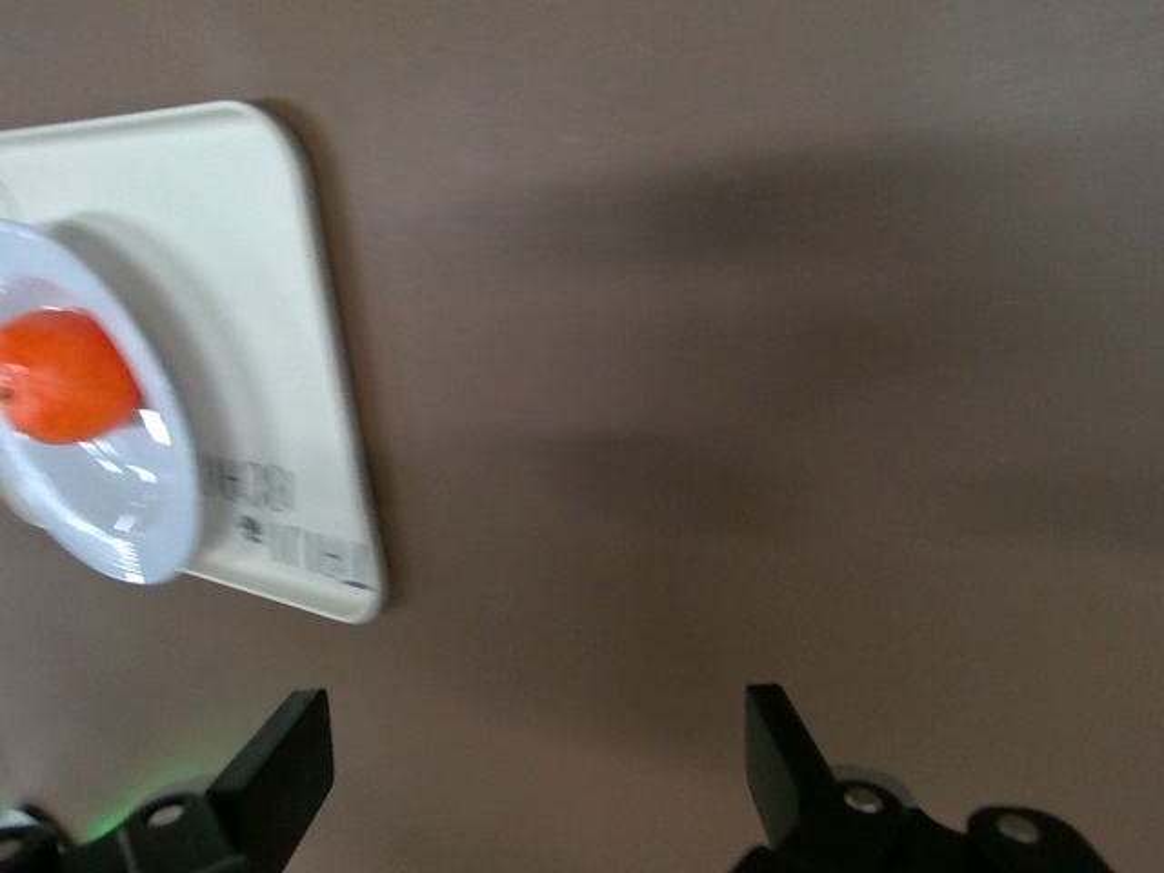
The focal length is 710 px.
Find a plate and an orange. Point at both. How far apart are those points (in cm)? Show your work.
Plate: at (115, 499), depth ≈ 48.1 cm
Orange: at (70, 390), depth ≈ 36.5 cm
Offset across the image ≈ 8.6 cm
Depth offset = 48.1 - 36.5 = 11.6 cm
Distance = √(offset across the image² + depth offset²) = √(8.6² + 11.6²) = 14.4 cm
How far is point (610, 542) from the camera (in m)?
0.302
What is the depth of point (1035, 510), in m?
0.220
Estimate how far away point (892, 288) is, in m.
0.216
